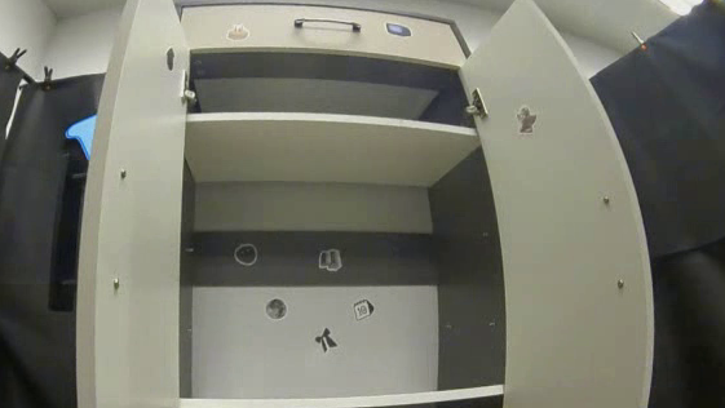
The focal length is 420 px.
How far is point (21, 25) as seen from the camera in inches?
43.30

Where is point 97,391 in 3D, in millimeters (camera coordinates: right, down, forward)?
(-157, 126, 186)

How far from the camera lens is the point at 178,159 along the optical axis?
0.496 metres

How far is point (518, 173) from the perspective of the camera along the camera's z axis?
0.554 metres

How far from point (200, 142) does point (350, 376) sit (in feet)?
1.838

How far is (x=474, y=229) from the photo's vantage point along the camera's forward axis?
26.79 inches

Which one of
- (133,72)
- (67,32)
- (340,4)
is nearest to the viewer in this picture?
(133,72)

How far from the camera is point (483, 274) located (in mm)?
638

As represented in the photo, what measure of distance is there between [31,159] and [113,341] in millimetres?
1011

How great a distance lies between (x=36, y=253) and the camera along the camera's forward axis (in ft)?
2.538

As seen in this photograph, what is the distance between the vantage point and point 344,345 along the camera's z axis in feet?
2.452

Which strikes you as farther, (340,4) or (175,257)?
(340,4)

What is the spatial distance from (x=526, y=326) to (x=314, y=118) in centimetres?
44.6

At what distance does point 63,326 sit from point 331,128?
2.543ft

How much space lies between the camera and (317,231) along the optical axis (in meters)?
0.809

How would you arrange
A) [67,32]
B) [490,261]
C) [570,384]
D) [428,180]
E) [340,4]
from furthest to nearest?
[67,32] > [428,180] > [340,4] > [490,261] > [570,384]

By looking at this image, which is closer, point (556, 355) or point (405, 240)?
point (556, 355)

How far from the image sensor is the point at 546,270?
48.0 centimetres

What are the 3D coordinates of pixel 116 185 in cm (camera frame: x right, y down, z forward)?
(-17.4, -2.3, 26.3)

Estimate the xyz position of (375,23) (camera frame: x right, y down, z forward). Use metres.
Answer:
(0.051, -0.395, 0.729)

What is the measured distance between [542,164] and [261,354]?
0.600 m

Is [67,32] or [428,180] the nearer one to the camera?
[428,180]

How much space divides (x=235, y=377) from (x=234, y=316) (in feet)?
0.434
